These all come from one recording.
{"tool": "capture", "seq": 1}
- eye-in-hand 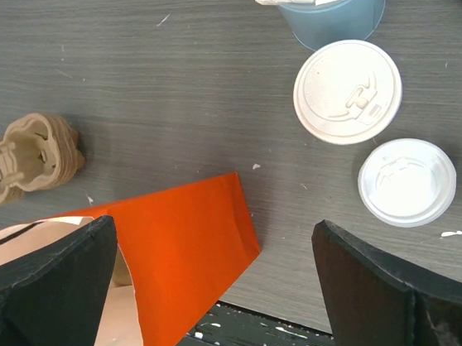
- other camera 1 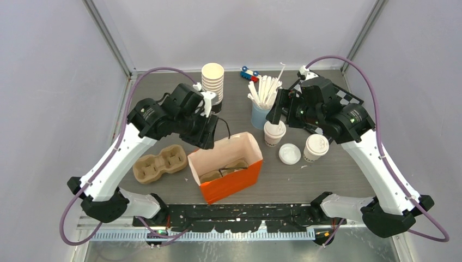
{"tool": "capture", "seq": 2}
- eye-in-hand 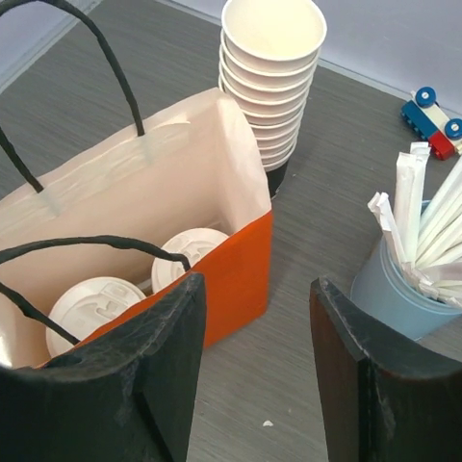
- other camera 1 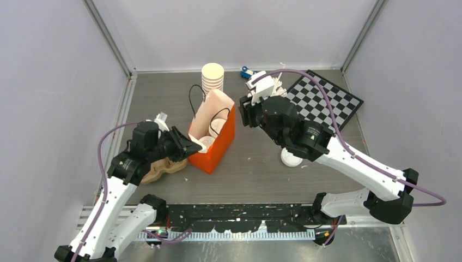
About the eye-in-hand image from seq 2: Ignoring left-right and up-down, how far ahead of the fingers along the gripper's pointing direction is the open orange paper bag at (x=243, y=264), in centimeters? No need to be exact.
approx. 10 cm
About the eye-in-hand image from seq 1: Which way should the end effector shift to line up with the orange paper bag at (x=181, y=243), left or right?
left
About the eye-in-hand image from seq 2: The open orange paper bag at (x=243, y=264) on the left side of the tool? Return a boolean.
true
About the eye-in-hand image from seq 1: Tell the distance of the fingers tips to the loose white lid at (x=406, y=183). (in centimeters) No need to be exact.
approx. 30 cm
